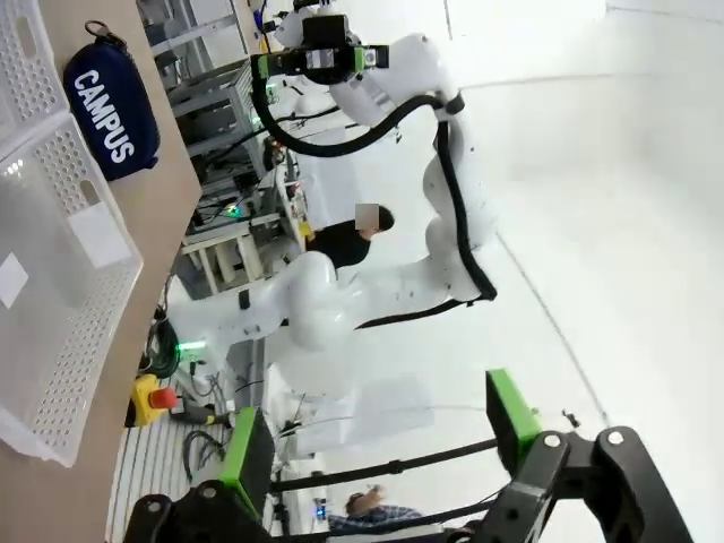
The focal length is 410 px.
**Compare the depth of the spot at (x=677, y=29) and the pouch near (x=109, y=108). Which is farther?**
The spot at (x=677, y=29)

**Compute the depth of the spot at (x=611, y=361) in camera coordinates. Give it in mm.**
2595 millimeters

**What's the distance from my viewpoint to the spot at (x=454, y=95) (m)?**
0.556 meters

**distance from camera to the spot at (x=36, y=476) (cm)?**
26.3 centimeters

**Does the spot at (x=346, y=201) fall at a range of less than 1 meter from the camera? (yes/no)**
No

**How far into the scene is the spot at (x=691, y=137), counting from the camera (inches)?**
129.8 inches

